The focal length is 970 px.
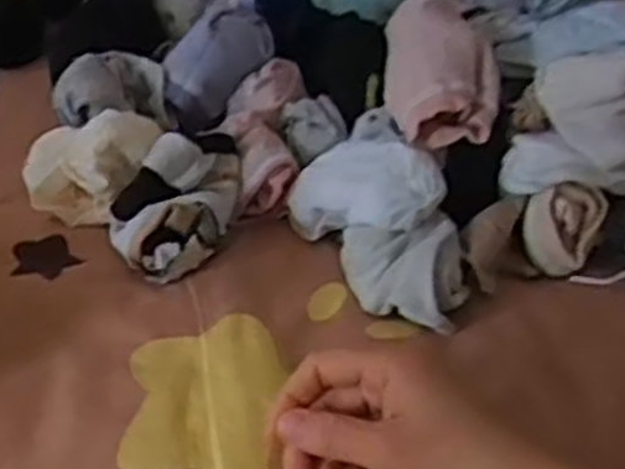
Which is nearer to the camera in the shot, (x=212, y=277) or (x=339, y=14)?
(x=212, y=277)

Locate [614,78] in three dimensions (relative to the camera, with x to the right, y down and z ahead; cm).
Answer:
(15.6, -8.0, 52.0)

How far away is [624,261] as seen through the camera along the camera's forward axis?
0.598m

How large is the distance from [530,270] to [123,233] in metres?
0.243

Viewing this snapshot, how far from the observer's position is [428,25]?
58.2 cm

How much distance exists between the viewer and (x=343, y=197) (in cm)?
56.9

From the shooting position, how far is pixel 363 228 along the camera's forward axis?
56.3cm

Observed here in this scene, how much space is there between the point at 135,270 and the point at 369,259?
5.29 inches

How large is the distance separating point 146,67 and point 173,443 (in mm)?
273

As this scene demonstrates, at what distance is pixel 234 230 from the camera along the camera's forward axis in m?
0.586

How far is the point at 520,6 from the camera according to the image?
0.632m

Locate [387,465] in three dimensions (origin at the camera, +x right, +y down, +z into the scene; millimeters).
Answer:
(33, 101, 419)

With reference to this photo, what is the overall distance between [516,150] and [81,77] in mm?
269

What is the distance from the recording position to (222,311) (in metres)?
0.532

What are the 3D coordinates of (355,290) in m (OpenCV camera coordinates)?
(0.024, 0.032, 0.557)

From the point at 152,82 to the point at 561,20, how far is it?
0.847ft

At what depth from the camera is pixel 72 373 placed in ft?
1.614

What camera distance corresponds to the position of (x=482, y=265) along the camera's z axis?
561 mm

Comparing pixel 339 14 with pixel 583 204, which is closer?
pixel 583 204

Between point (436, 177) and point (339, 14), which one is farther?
point (339, 14)

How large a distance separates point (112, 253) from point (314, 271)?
121mm
